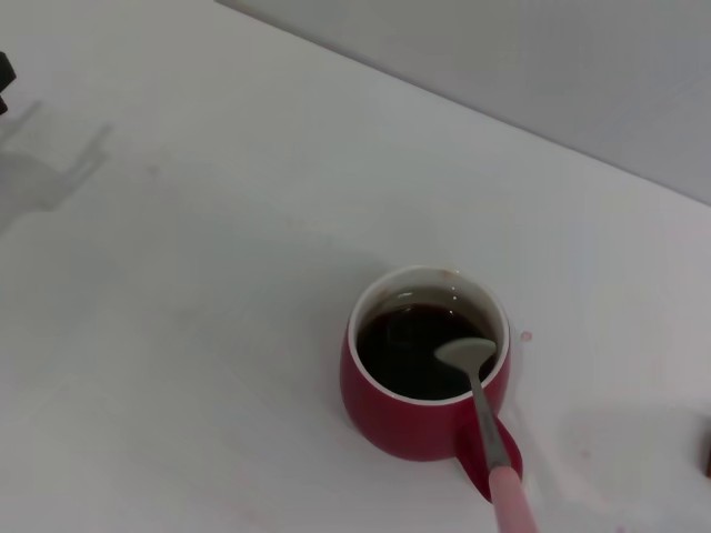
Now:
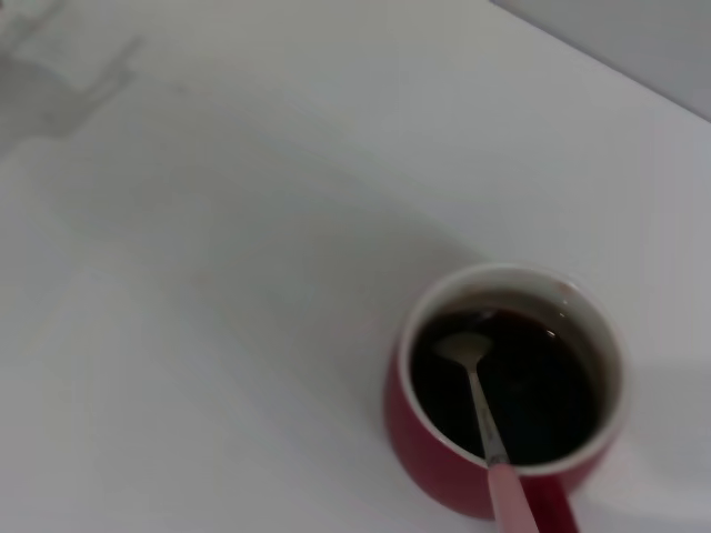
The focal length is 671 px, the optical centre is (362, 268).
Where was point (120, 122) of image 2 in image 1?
[100, 197]
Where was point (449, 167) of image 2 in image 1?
[368, 207]
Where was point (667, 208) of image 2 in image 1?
[532, 223]
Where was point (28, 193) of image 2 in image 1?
[29, 260]
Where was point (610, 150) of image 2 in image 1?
[487, 185]
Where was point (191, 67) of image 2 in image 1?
[154, 148]
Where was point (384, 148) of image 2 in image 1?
[317, 198]
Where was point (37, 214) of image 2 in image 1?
[39, 276]
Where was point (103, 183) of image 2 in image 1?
[92, 246]
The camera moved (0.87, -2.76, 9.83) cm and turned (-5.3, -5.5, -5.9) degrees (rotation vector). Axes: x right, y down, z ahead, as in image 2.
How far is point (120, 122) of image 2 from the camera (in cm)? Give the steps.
Same point in image 1: (100, 197)
Lens distortion: small
Corrected for the turn = (100, 197) rotated by (5.3, 5.5, 5.9) degrees = (180, 114)
Disparity in x = 180 - 120 = 60 px
Pixels from centre = 180 - 362 = -182 px
Depth = (focal length · move right - pixels from centre · move ahead) / disparity = (671 · 0.87 - (-182) · 9.83) / 60 = (583.77 - (-1789.06)) / 60 = 2372.83 / 60 = 39.5 cm
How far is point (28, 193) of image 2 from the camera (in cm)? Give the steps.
Same point in image 1: (29, 260)
Lens distortion: small
Corrected for the turn = (29, 260) rotated by (5.3, 5.5, 5.9) degrees = (109, 169)
Disparity in x = 109 - 28 = 81 px
Pixels from centre = 109 - 362 = -253 px
Depth = (focal length · move right - pixels from centre · move ahead) / disparity = (671 · 0.87 - (-253) · 9.83) / 81 = (583.77 - (-2486.99)) / 81 = 3070.76 / 81 = 37.9 cm
